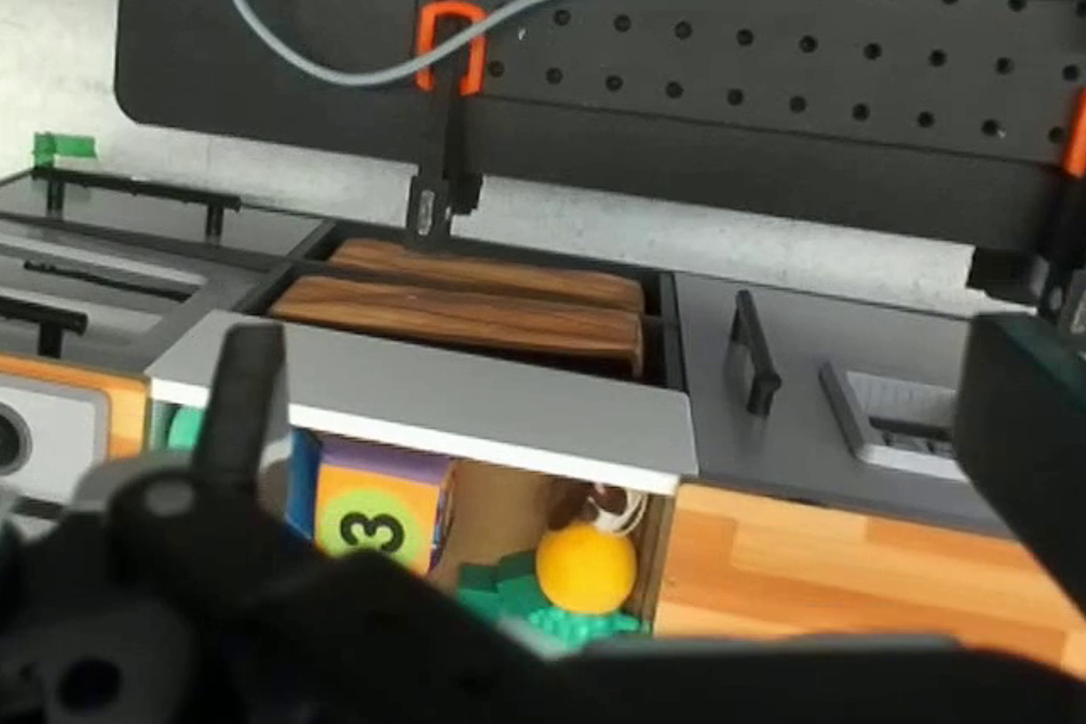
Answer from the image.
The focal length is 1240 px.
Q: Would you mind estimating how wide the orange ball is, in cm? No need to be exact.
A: Somewhere near 6cm.
